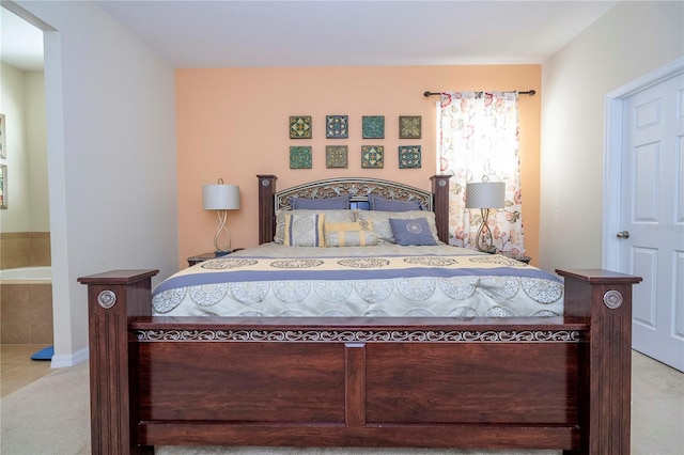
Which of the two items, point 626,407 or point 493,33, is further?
point 493,33

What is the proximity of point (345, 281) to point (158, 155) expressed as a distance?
316 cm

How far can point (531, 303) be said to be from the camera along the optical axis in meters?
1.60

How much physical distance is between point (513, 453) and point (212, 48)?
163 inches

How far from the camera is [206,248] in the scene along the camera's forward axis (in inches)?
168

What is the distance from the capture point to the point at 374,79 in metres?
4.11

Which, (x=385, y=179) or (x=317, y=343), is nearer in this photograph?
(x=317, y=343)

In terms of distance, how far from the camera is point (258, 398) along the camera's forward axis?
58.6 inches

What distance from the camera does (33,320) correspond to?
310cm

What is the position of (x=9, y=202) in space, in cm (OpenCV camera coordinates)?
(-368, -28, 389)

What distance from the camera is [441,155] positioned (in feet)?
13.3

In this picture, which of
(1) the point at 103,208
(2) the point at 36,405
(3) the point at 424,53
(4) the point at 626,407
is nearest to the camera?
(4) the point at 626,407

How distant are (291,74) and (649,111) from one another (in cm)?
340

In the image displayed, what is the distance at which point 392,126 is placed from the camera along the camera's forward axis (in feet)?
13.5

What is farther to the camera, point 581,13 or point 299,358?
point 581,13

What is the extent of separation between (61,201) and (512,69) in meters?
4.60

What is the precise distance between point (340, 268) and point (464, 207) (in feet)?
8.88

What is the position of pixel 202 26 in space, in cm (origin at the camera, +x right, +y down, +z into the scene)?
(-127, -184, 321)

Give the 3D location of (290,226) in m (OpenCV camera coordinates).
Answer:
(-0.48, 0.00, 3.27)

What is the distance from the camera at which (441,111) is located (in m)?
4.04

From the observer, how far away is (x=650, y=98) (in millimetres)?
2676

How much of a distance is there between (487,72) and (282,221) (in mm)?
2934

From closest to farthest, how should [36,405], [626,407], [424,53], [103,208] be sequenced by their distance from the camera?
1. [626,407]
2. [36,405]
3. [103,208]
4. [424,53]
